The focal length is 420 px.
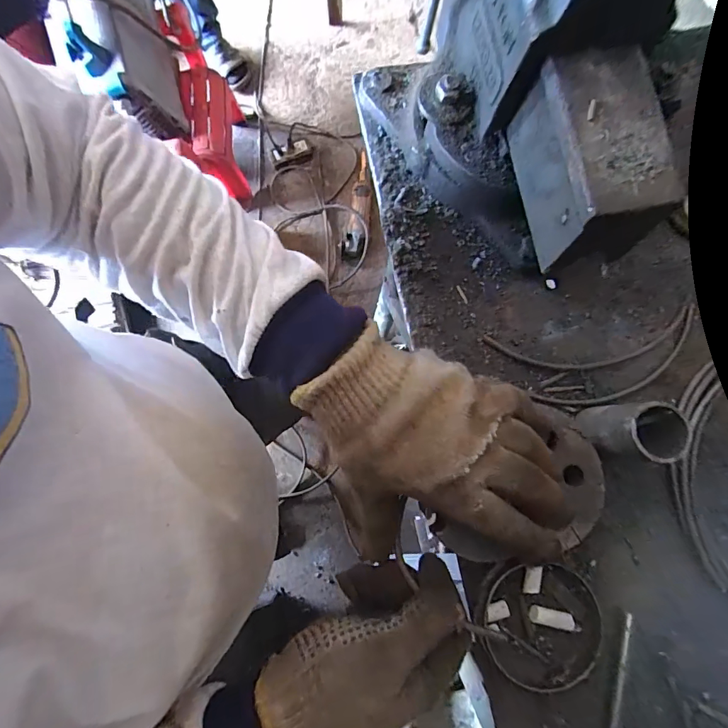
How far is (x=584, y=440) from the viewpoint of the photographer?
1.032ft

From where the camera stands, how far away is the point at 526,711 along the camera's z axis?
0.323m

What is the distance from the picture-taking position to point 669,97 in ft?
1.104

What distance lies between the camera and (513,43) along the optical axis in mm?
264

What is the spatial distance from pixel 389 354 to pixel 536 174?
0.554 ft

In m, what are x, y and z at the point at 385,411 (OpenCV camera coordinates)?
(0.012, 0.027, 0.241)

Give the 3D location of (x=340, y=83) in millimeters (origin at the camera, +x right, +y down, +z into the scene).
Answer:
(-80, -949, 1420)

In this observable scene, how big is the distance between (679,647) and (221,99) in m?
1.520

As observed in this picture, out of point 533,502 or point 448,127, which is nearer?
point 533,502

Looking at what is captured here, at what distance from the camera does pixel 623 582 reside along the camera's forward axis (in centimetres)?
33.7

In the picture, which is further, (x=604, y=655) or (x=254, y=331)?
(x=604, y=655)

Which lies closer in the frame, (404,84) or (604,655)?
(604,655)

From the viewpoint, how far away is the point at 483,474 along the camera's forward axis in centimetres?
23.9

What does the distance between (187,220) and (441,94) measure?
224 millimetres

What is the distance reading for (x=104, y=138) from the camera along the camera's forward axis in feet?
0.708

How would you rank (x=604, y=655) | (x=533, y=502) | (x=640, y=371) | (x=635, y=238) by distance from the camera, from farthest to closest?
(x=640, y=371) > (x=604, y=655) > (x=635, y=238) > (x=533, y=502)

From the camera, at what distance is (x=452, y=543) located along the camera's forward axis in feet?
0.881

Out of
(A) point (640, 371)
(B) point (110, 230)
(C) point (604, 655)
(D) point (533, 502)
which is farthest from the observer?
(A) point (640, 371)

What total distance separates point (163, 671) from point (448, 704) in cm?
93.1

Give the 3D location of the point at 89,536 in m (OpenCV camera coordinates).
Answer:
(-0.131, 0.082, 0.200)

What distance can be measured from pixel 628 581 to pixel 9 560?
1.329 ft

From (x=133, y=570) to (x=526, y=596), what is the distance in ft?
0.928

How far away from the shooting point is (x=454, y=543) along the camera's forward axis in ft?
0.880
